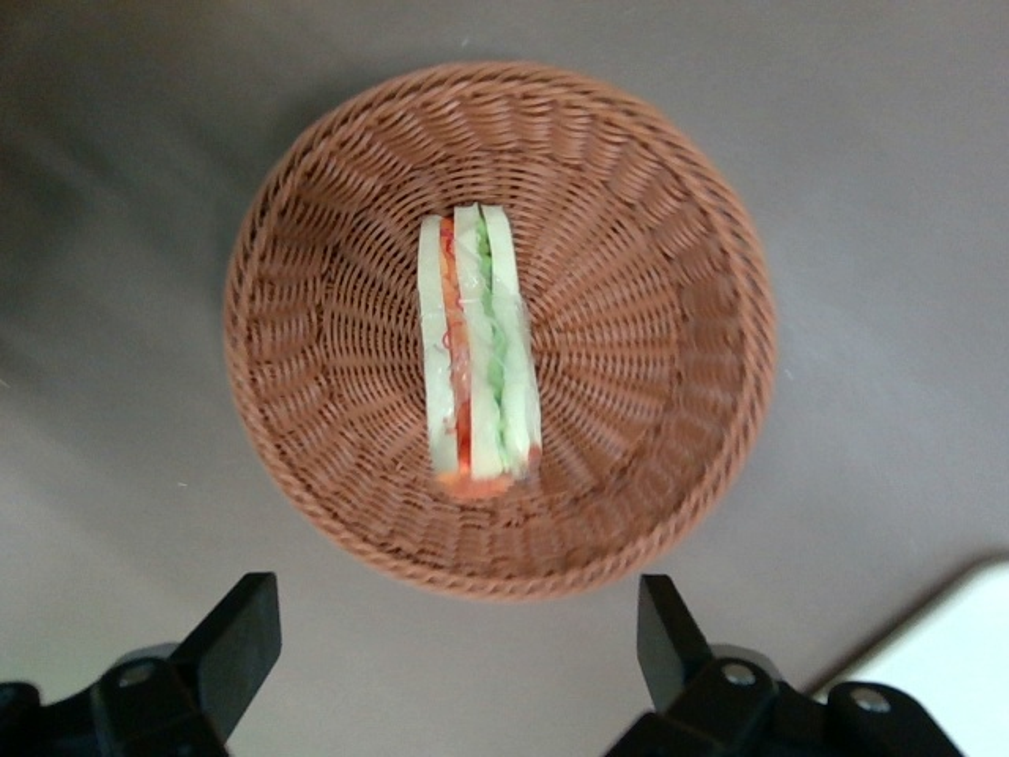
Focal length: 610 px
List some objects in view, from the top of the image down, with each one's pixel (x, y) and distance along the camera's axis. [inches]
brown wicker basket: [644, 276], 13.7 in
wrapped sandwich: [483, 410], 10.7 in
white rectangular object: [953, 655], 16.2 in

